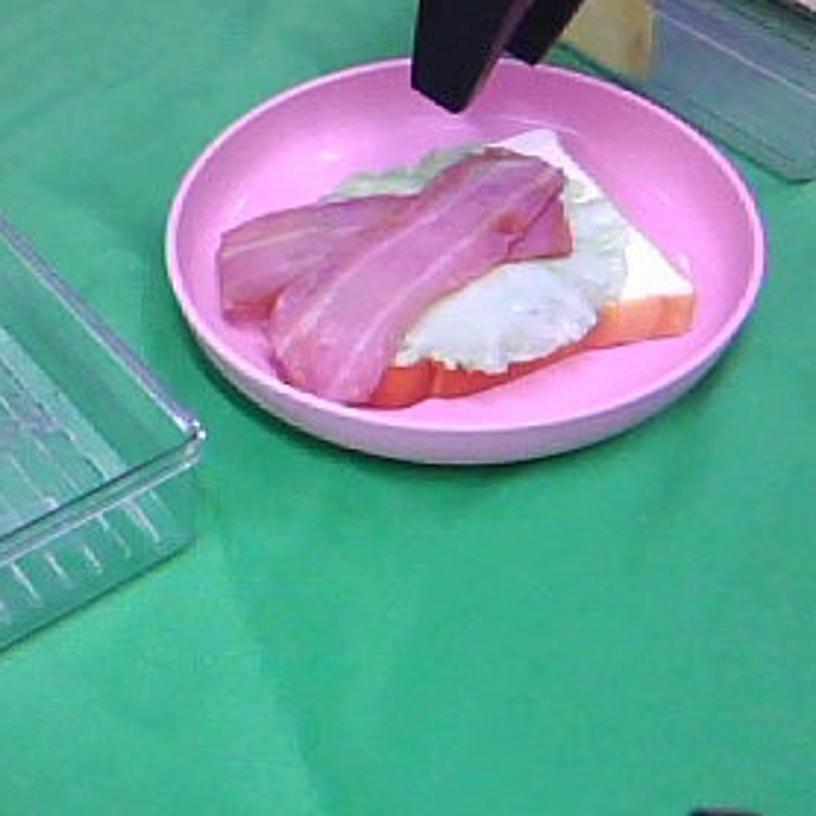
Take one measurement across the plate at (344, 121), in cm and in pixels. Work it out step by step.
Actual size ≈ 20.7 cm
Edge pixels: (168, 261), (764, 261)
Size in pixels = 764 - 168 = 596 px
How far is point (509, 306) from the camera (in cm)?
49.3
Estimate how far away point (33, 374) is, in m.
0.52
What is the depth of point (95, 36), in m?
0.67
